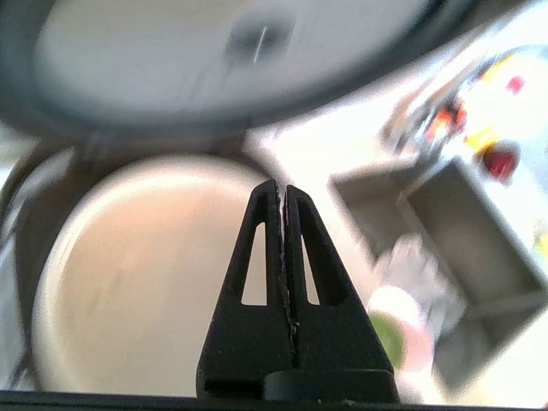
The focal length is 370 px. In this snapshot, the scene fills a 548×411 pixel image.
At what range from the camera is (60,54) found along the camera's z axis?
15.3cm

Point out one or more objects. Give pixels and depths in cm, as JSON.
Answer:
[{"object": "lid", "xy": [217, 57], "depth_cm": 20.2}]

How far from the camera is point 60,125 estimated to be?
0.679 feet

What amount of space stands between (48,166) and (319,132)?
1.857 feet

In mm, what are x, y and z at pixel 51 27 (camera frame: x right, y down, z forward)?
(-87, -70, 137)

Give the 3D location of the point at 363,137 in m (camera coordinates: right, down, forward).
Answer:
(0.194, -0.150, 0.840)

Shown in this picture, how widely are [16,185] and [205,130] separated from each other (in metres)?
0.154

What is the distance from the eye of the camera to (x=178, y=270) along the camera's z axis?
397 millimetres

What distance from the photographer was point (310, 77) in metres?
0.272

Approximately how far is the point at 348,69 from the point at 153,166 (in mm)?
176

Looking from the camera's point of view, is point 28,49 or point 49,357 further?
point 49,357

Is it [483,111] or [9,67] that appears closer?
[9,67]

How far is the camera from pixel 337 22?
0.694ft

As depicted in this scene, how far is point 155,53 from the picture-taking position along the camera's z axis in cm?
17.9

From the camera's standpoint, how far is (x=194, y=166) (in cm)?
33.8

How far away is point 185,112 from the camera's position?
25.2 centimetres

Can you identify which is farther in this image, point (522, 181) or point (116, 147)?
point (522, 181)

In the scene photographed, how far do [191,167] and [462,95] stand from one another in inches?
29.73
